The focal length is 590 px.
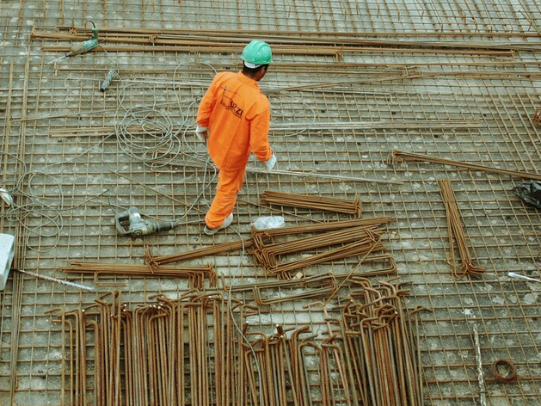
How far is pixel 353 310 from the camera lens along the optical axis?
16.7 ft

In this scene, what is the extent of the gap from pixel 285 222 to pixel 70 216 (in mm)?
2052

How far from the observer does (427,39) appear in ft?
25.7

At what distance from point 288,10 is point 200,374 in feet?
17.4

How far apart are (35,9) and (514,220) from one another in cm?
617

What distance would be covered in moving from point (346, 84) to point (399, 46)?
3.79ft

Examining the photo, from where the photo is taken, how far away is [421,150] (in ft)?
21.3

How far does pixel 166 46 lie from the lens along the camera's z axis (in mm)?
7070

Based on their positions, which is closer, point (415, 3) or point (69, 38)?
point (69, 38)

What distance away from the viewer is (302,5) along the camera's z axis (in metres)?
8.12

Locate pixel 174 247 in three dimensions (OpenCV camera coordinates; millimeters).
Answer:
(-893, 411, 5430)

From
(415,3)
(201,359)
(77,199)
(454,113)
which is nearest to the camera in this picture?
(201,359)

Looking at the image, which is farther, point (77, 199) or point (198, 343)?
point (77, 199)

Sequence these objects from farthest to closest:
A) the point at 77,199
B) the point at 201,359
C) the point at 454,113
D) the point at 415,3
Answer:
the point at 415,3 → the point at 454,113 → the point at 77,199 → the point at 201,359

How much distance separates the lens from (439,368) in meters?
4.97

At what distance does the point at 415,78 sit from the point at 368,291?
3231 millimetres

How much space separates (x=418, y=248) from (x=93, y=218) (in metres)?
3.12

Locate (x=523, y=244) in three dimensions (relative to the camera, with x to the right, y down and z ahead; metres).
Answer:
(2.51, 0.41, 5.80)

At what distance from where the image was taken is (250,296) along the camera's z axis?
17.1 ft

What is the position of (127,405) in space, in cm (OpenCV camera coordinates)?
(-109, 154, 446)

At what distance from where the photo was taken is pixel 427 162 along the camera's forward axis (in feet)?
20.8

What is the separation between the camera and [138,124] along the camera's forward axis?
6.25 m

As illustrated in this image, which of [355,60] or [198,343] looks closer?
[198,343]
